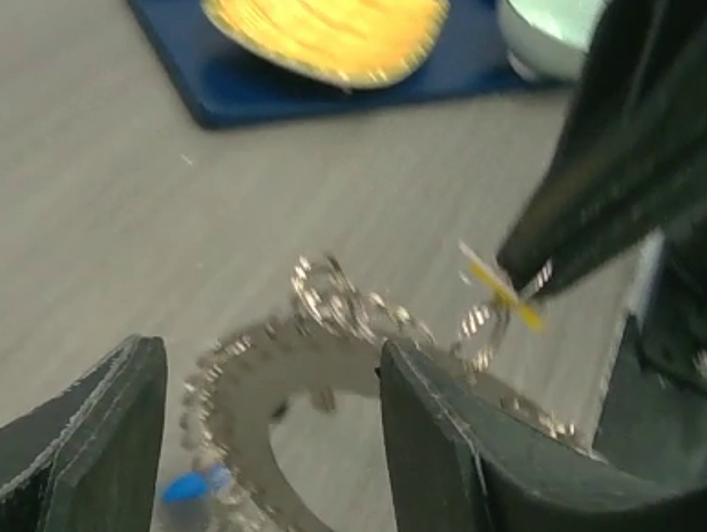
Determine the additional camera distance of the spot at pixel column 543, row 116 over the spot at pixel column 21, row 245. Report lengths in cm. It's 21.8 cm farther away.
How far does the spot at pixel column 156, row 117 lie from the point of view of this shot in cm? The camera is 48.1 cm from the spot at pixel column 156, row 117.
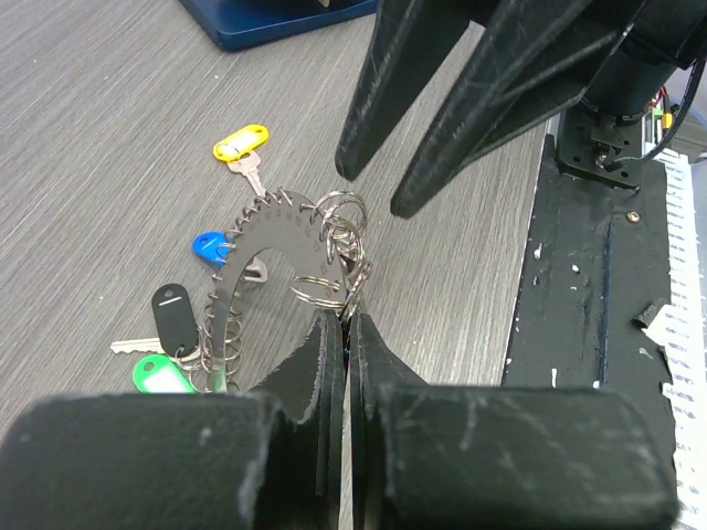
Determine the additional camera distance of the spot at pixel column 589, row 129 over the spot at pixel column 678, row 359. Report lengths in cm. It's 9.0 cm farther away.
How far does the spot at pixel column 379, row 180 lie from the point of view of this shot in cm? The camera is 33.5 cm from the spot at pixel column 379, row 180.
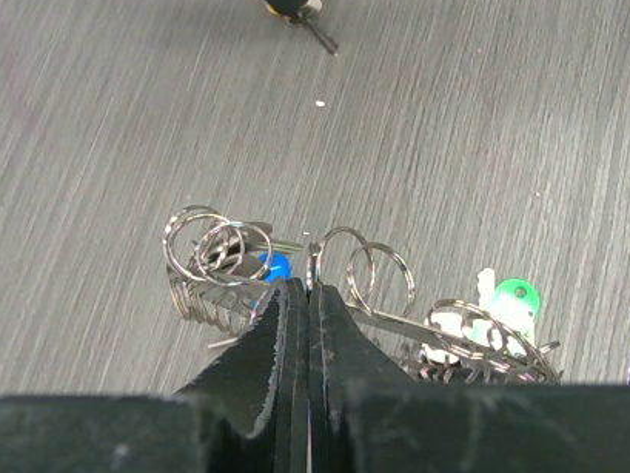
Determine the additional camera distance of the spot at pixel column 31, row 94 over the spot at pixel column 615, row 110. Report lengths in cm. It's 10.5 cm farther away.
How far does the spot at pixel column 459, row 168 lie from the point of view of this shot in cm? The camera is 32.4 cm from the spot at pixel column 459, row 168.
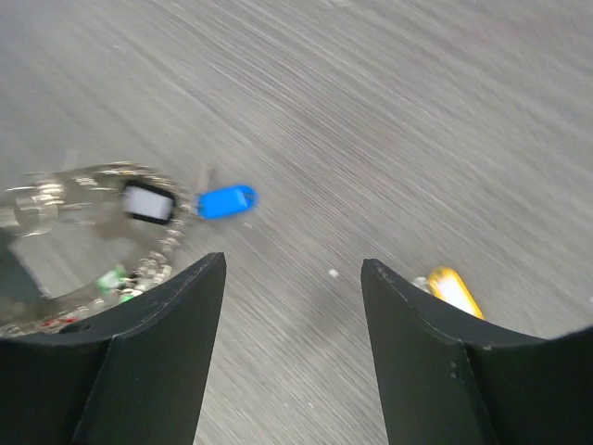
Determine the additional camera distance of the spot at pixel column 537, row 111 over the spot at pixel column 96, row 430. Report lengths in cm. It's 20.1 cm farther away.
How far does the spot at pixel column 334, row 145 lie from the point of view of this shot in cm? The camera is 29.3 cm from the spot at pixel column 334, row 145.
